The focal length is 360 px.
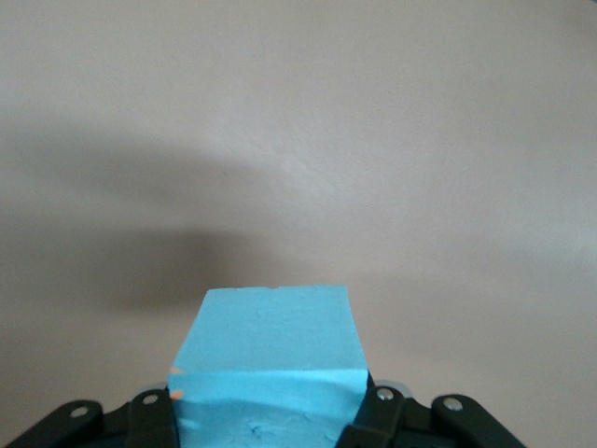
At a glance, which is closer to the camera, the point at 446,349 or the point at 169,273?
the point at 169,273

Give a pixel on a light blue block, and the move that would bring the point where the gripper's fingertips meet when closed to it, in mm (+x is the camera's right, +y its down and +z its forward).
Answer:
[270, 359], offset (2, -18, -52)

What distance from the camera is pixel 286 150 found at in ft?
0.983

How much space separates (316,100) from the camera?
0.297 meters

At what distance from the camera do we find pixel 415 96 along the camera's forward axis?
311 mm

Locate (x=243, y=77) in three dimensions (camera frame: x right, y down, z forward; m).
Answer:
(-0.045, -0.118, 0.285)

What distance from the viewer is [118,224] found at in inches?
11.22

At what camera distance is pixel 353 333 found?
12.5cm

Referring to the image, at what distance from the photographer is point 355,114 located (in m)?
0.305

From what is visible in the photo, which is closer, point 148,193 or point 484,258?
point 148,193

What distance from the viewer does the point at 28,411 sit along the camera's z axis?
29.4 cm

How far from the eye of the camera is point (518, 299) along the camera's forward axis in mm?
362

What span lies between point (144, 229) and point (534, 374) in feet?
1.362

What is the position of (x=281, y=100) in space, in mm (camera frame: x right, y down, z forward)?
(-16, -102, 292)

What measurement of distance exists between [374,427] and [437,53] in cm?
31.0

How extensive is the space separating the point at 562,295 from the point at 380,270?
205 millimetres

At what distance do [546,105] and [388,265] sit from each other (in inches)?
8.31

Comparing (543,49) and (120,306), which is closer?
(120,306)
